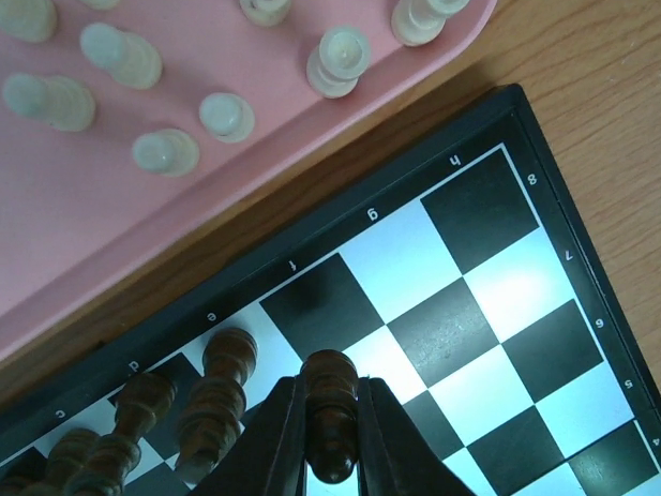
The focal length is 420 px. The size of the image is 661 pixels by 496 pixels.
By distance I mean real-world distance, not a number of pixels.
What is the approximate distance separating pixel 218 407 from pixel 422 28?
12.6cm

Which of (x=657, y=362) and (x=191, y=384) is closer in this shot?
(x=191, y=384)

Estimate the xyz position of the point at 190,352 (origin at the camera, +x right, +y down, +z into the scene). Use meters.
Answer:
(-0.048, 0.036, 0.142)

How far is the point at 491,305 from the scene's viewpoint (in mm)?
149

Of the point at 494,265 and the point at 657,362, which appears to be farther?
the point at 657,362

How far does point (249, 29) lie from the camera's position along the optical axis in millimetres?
133

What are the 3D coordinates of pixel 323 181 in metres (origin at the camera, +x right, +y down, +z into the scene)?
(-0.003, -0.024, 0.149)

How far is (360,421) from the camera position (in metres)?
0.080

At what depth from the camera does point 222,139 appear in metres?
0.133

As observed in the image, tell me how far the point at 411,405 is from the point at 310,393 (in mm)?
71

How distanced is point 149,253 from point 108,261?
0.062 ft

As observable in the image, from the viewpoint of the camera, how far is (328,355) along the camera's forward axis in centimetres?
11.7

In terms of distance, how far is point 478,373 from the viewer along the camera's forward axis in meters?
0.155

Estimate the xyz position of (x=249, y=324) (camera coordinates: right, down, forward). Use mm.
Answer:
(-27, 26, 141)

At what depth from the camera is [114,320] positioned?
153 millimetres

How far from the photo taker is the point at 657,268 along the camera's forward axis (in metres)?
0.171

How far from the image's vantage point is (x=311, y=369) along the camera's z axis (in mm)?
113

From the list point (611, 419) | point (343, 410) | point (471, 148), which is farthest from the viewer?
point (611, 419)

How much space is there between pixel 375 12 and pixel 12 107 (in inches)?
4.27

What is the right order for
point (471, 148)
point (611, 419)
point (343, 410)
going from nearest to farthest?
point (343, 410) < point (471, 148) < point (611, 419)

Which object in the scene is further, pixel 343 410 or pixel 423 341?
pixel 423 341

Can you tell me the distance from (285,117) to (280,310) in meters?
0.065

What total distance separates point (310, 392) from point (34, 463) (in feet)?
0.382
